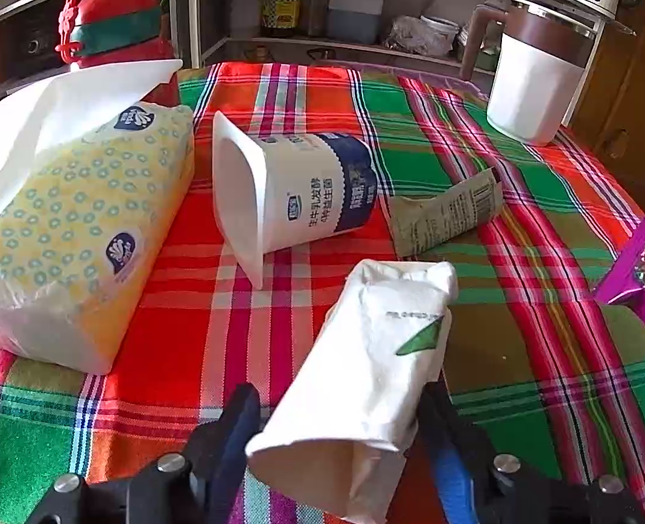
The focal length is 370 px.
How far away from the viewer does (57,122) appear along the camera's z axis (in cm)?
12.1

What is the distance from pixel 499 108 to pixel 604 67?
963 millimetres

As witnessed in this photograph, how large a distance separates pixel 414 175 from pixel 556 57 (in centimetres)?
18.2

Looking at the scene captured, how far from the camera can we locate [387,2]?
972 millimetres

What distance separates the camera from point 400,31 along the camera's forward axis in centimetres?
94.4

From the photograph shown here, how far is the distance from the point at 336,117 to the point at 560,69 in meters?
0.201

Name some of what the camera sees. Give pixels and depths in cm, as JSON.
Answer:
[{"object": "brown-and-white jug", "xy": [536, 79], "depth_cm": 25.5}, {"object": "red bottle", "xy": [119, 25], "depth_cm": 16.0}, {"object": "tipped yoghurt cup", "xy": [294, 194], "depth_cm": 13.8}, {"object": "plaid-covered bench", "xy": [554, 363], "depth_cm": 13.9}, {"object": "crumpled white paper bag", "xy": [373, 363], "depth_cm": 9.0}, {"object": "flattened grey-green carton", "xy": [445, 218], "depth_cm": 17.6}]

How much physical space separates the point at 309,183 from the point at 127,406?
0.351ft

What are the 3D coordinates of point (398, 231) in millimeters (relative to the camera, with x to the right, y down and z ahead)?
(35, -14, 167)

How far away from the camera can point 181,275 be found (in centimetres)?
15.8

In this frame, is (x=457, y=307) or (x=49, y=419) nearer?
(x=49, y=419)

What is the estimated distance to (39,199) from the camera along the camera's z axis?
112mm

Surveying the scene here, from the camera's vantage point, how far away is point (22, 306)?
3.50 inches

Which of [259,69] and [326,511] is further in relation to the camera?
[259,69]

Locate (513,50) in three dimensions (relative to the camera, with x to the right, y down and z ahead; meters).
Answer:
(0.164, -0.190, 0.257)

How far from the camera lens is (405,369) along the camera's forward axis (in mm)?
89

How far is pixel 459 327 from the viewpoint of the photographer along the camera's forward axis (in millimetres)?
149

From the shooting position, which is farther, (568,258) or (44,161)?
(568,258)
